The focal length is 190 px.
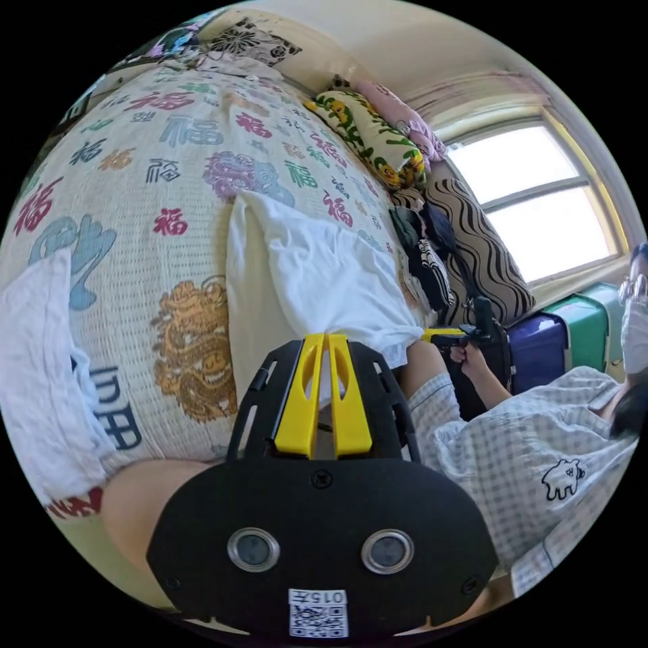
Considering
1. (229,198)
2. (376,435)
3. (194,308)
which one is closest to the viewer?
(376,435)

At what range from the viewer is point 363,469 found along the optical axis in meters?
0.048

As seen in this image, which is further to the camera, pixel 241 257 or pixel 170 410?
pixel 241 257

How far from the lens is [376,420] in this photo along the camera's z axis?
0.224ft

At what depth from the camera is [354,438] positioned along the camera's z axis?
62mm

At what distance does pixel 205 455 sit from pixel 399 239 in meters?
1.162

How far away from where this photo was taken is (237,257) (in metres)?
0.247

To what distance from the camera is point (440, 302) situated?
0.848m

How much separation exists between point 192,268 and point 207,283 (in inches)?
1.19

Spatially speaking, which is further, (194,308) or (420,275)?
(420,275)

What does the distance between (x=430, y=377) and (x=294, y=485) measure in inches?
26.64

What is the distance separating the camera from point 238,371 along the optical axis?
0.734 ft

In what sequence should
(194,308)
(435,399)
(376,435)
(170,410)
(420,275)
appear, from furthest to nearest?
(420,275)
(435,399)
(194,308)
(170,410)
(376,435)

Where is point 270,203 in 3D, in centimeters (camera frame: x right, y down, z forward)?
(-10.4, -22.3, 28.1)

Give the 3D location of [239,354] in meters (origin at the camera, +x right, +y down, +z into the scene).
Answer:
(-0.116, 0.032, 0.227)

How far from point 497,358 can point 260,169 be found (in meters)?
1.233

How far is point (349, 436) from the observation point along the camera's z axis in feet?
0.207

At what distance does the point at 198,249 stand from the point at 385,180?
4.893 ft

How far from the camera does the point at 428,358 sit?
0.653 meters

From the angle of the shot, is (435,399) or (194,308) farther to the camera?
(435,399)

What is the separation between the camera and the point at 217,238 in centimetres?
24.1

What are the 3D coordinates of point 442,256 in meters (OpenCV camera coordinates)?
(0.736, -0.475, 1.048)

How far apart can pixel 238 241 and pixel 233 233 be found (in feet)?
0.056
